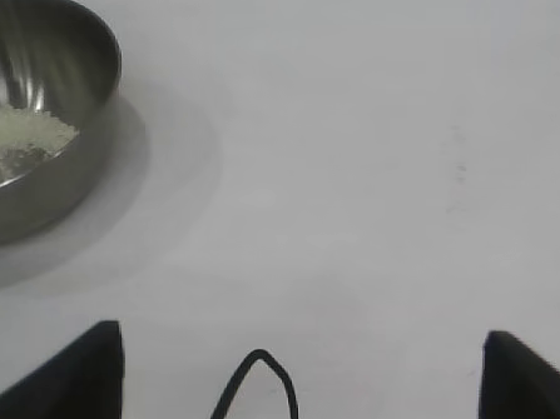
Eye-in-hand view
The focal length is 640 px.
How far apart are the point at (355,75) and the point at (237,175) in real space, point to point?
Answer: Straight line: 141mm.
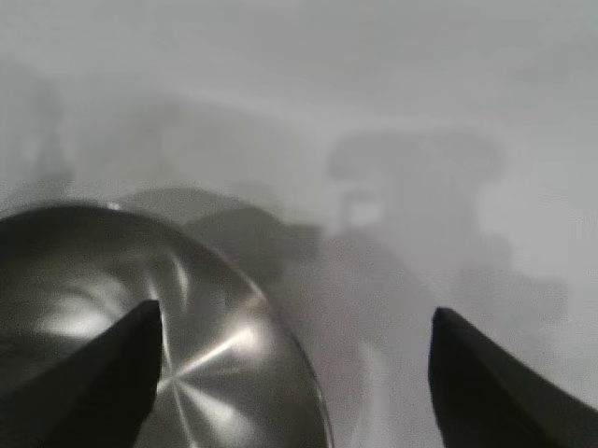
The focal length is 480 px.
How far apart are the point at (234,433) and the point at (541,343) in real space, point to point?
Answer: Straight line: 193mm.
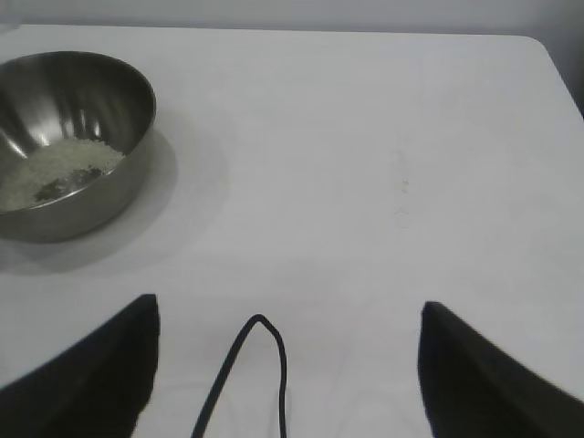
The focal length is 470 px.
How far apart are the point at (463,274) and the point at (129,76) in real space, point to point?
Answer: Straight line: 344mm.
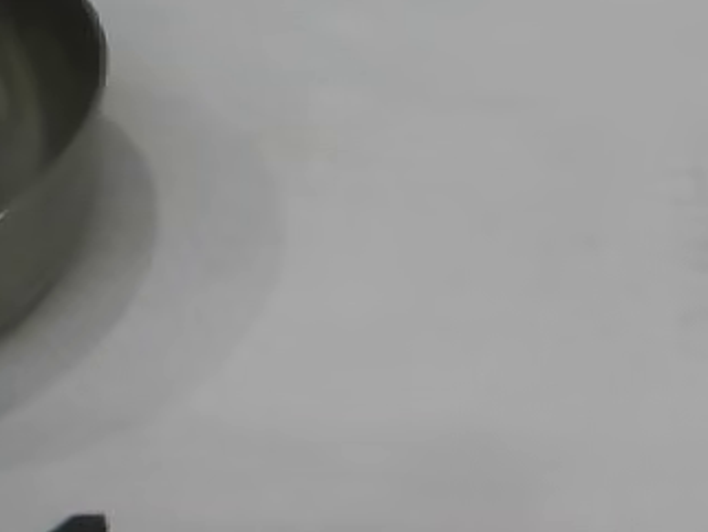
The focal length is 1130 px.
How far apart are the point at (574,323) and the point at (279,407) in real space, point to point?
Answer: Straight line: 114mm.
